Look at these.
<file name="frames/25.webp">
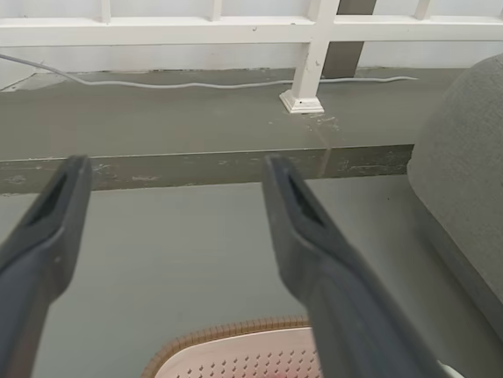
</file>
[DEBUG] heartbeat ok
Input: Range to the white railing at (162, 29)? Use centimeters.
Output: 68.9
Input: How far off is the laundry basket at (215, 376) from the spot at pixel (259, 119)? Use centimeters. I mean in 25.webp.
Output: 50.6
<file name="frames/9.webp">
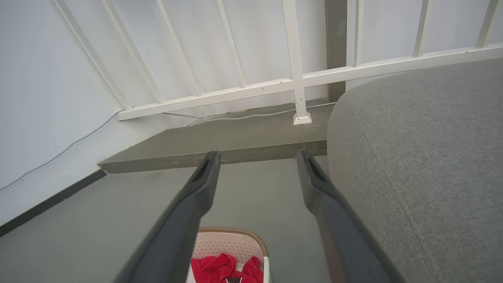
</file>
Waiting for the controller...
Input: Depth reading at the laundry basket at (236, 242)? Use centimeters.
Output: 41.2
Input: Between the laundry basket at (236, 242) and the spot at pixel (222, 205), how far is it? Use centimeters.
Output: 23.1
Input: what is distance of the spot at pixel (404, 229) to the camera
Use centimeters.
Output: 17.8
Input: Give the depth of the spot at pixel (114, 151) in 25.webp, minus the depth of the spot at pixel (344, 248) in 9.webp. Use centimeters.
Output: 63.6
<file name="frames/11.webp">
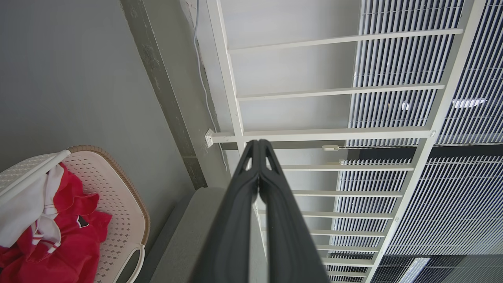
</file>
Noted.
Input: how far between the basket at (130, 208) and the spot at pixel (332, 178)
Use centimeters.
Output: 105.2
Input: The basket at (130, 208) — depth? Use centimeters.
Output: 43.2
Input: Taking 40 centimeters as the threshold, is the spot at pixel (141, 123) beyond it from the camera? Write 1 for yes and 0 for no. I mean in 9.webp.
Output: 1
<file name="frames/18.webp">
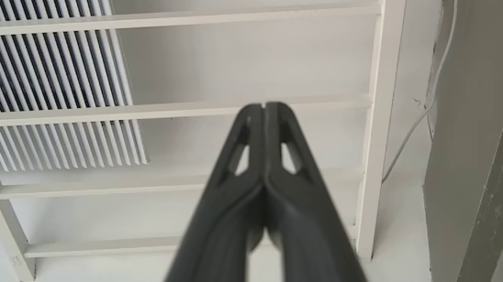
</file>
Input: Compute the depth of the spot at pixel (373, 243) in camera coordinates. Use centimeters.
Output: 109.5
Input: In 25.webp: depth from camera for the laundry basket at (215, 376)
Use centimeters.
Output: 44.2
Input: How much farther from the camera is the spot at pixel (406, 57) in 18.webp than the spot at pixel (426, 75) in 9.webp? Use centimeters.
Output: 73.0
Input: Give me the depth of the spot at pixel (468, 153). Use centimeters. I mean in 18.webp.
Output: 87.1
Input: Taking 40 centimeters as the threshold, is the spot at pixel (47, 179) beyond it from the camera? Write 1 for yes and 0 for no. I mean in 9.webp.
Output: 1
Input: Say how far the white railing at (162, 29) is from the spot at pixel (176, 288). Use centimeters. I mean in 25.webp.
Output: 41.6
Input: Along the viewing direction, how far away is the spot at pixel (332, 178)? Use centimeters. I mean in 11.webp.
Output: 114.5
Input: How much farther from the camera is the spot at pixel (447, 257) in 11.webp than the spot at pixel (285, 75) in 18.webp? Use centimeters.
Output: 22.0
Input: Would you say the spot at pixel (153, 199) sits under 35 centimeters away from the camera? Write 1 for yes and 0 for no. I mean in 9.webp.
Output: 0
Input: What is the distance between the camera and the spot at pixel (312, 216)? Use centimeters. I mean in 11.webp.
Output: 114.1
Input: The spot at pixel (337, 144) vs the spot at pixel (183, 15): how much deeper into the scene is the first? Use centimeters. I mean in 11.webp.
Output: 20.8
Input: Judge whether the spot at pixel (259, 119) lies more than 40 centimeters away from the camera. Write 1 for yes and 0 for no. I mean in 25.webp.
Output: 1
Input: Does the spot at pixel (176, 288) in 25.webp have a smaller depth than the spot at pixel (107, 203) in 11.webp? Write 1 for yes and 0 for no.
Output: 0
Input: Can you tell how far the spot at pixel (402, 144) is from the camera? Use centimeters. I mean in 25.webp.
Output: 83.2
